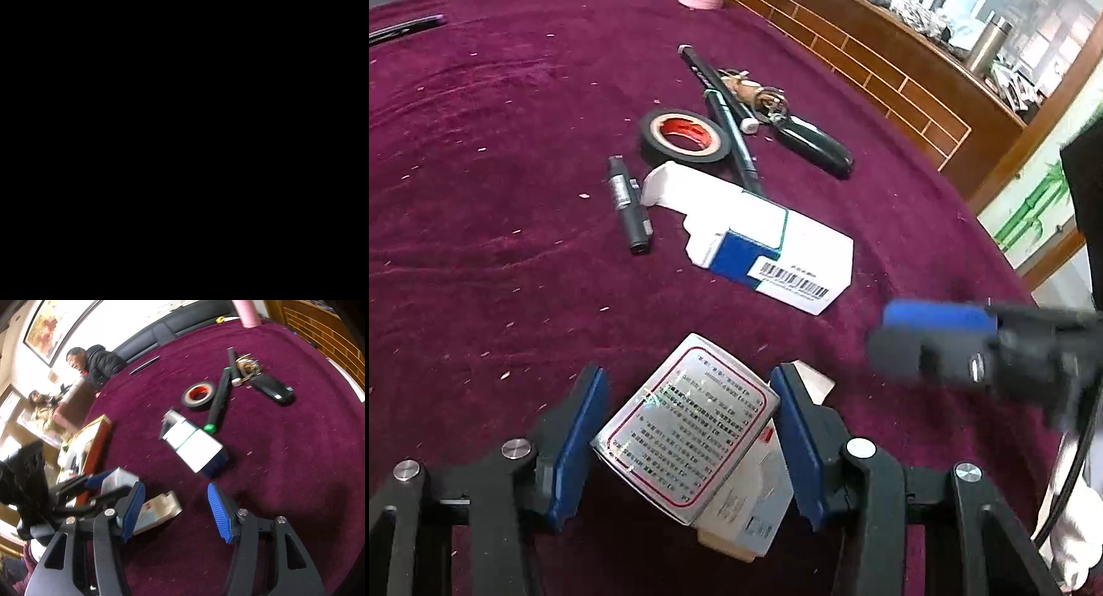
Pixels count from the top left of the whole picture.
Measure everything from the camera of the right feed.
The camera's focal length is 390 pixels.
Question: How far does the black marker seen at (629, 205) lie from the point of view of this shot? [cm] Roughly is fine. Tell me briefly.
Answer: Close to 19 centimetres.

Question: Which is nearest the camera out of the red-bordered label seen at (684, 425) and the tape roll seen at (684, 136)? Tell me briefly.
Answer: The red-bordered label is the nearer one.

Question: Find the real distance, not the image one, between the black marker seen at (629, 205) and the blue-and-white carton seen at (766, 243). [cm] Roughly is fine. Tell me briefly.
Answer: I get 7 centimetres.

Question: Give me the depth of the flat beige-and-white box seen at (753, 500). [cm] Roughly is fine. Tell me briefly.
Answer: About 13 centimetres.

